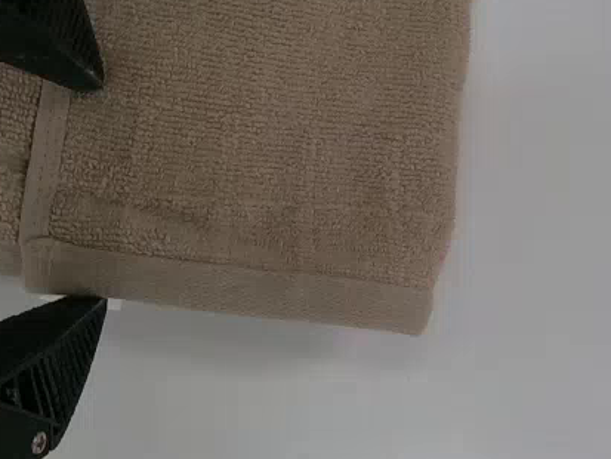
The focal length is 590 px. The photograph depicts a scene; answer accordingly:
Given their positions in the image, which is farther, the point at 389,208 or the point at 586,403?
the point at 586,403

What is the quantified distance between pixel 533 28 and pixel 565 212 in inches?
3.49

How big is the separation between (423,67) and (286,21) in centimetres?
5.7

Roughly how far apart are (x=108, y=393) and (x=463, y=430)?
158mm

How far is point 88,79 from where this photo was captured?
0.171m

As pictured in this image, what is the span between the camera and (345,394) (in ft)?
0.827

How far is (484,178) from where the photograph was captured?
0.262 m

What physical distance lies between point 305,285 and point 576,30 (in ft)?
0.592

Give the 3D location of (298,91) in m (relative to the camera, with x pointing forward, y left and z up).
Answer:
(0.213, 0.003, 0.051)

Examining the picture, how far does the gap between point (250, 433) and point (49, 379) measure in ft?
0.392

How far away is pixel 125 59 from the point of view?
20.1cm

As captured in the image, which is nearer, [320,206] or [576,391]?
[320,206]

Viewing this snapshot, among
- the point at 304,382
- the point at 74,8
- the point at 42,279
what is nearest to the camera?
the point at 74,8

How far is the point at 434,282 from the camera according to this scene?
236mm

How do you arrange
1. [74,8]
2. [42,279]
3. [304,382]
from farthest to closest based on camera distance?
[304,382] > [42,279] > [74,8]

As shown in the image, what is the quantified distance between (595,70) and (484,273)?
0.114 metres

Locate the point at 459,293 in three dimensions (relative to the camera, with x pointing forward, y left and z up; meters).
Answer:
(0.265, -0.070, -0.029)

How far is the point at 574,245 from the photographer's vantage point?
282mm

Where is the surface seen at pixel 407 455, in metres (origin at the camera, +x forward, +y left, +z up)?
(0.265, -0.045, -0.100)

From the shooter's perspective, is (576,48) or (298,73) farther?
(576,48)

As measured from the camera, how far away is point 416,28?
0.225 m

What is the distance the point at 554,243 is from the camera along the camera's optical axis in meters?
0.278

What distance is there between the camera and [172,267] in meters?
0.206
